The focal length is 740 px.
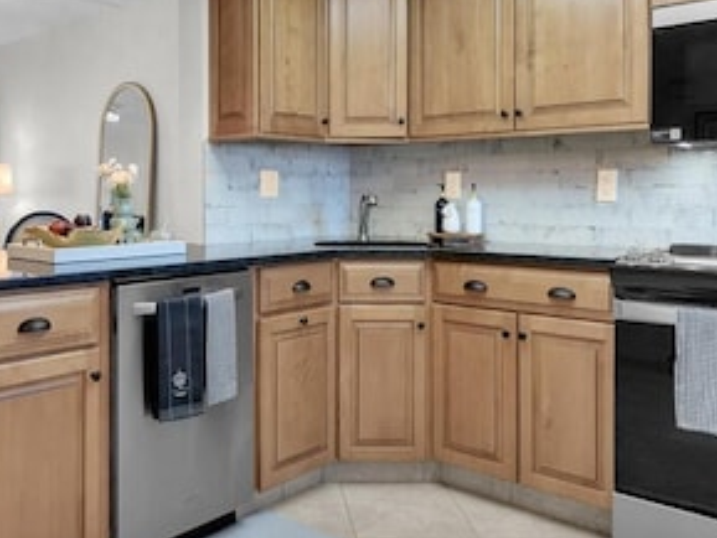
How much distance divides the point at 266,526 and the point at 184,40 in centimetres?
206

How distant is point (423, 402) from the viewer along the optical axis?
3138 mm

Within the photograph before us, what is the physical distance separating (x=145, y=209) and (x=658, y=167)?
3.42 meters

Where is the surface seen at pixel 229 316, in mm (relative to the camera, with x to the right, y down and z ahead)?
(-448, 155, 2506)

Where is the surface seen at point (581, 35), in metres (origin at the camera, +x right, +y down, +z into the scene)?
(0.83, -0.89, 2.88)

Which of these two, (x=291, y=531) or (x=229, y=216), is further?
(x=229, y=216)

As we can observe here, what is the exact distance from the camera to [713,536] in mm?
2499

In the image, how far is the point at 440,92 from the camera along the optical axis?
3.25m

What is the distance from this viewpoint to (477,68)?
3145 mm

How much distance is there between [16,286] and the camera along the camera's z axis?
1890mm

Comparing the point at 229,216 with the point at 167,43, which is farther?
the point at 167,43

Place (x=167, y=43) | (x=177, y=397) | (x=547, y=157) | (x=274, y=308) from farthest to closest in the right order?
(x=167, y=43), (x=547, y=157), (x=274, y=308), (x=177, y=397)

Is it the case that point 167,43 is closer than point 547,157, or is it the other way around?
point 547,157

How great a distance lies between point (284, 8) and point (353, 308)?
130 centimetres

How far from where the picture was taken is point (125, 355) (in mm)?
2226

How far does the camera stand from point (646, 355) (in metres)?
2.56

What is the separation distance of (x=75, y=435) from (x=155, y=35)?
12.6ft

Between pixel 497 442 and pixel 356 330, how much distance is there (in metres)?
0.67

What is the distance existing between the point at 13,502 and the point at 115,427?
36 centimetres

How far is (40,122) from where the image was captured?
622 centimetres

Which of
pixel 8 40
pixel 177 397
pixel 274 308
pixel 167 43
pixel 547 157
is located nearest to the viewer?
pixel 177 397

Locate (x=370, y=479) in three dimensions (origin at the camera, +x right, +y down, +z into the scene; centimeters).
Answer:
(3, 86, 319)

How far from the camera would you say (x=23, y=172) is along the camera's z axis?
6.44 meters
